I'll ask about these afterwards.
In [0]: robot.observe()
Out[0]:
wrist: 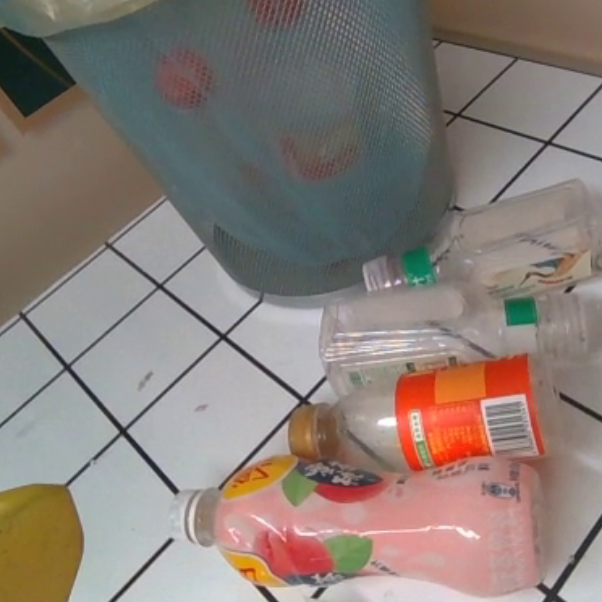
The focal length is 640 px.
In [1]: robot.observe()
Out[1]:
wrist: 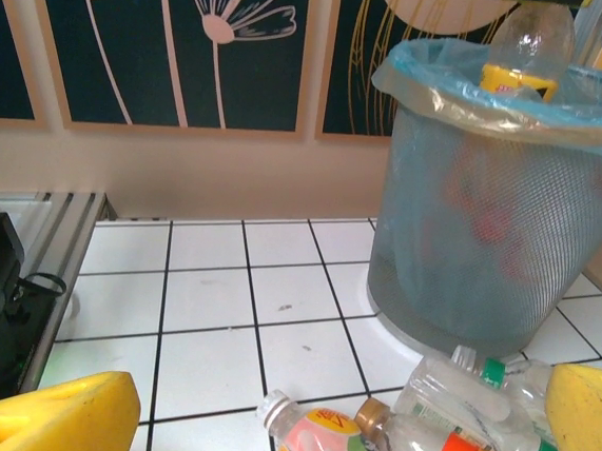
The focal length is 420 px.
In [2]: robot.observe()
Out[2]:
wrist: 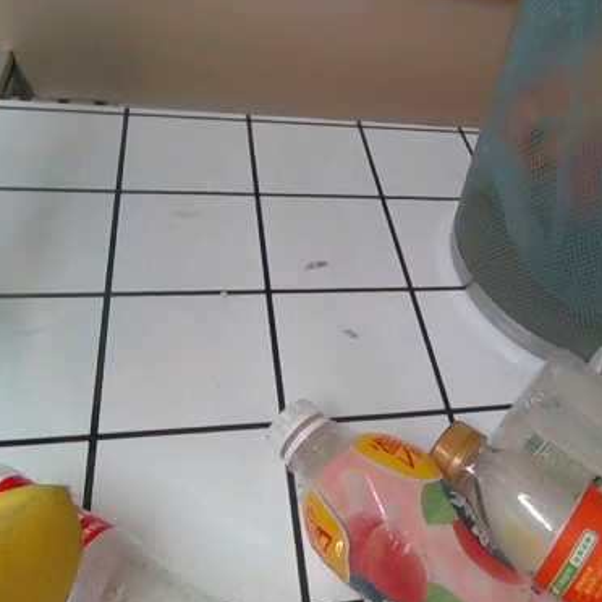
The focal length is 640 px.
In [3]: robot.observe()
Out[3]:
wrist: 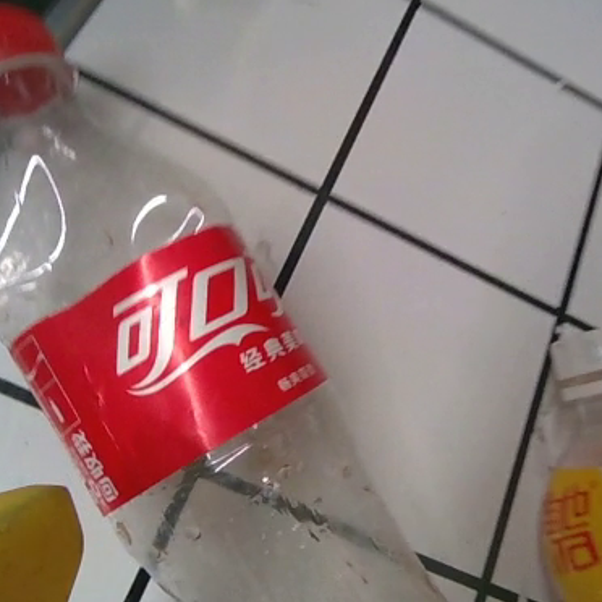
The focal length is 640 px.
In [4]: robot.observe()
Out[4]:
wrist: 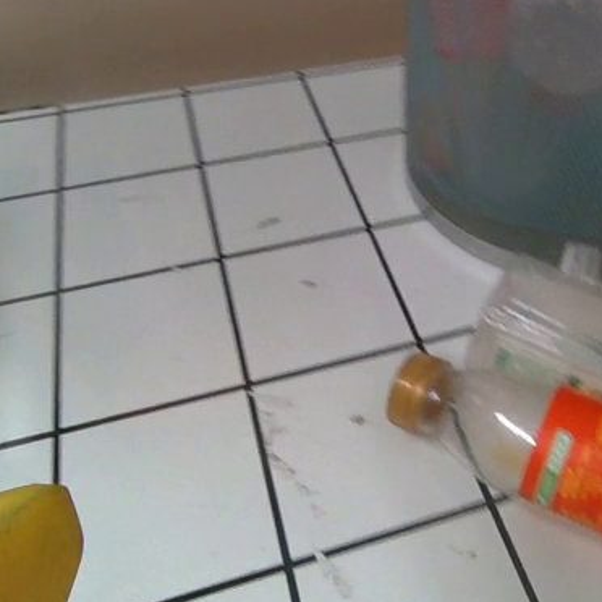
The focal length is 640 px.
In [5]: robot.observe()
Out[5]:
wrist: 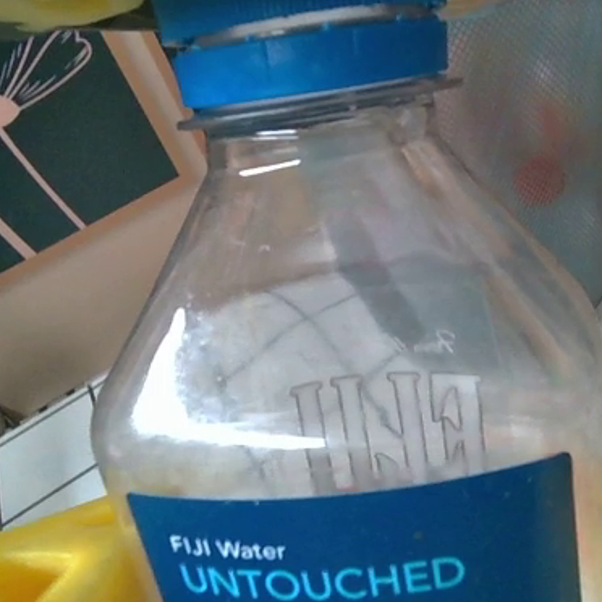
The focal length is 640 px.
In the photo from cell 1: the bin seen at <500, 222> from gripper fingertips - 28.0 cm
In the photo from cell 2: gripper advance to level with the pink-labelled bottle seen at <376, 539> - 12.3 cm
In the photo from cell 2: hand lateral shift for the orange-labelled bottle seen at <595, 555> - 9.5 cm to the right
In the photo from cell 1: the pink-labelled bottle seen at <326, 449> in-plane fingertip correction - 0.6 cm to the left, 19.6 cm down
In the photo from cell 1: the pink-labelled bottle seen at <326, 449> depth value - 29.6 cm
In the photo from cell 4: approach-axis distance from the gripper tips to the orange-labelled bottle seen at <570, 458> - 13.5 cm
